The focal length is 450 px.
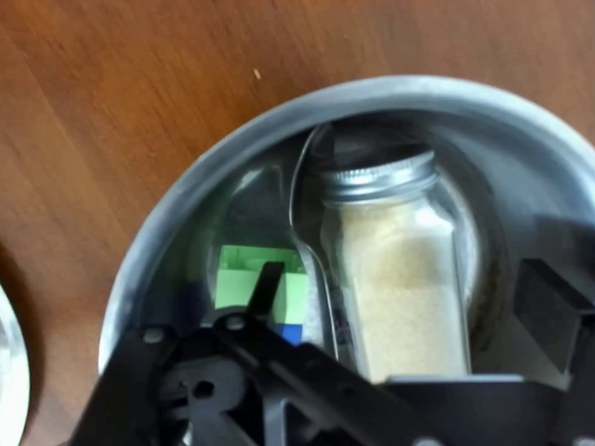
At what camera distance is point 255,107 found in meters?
0.182

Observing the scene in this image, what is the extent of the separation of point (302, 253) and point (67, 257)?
0.308 ft

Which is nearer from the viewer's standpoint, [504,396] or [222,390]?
[504,396]

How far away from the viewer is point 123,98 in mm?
175

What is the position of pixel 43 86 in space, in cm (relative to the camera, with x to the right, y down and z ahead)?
(-9.3, -5.0, 17.1)

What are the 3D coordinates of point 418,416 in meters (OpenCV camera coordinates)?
(0.020, 0.032, 0.074)

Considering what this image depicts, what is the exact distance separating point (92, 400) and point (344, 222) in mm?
98

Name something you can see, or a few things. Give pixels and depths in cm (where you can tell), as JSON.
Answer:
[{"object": "spice bottle", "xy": [401, 267], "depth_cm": 15.6}, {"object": "table", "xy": [98, 118], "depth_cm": 17.6}, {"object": "silver pot", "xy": [420, 85]}, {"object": "metal utensil", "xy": [315, 249], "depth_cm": 18.4}]

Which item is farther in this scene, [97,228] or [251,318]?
[97,228]

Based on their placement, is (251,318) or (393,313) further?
(393,313)

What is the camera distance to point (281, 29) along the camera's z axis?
0.176 meters

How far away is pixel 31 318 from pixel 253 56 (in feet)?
0.454

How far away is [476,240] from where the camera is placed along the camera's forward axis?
18.3 cm

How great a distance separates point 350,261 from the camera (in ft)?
0.532

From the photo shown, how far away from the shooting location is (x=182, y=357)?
0.110 metres

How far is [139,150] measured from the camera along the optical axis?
0.590 ft

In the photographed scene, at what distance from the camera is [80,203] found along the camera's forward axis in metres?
0.182
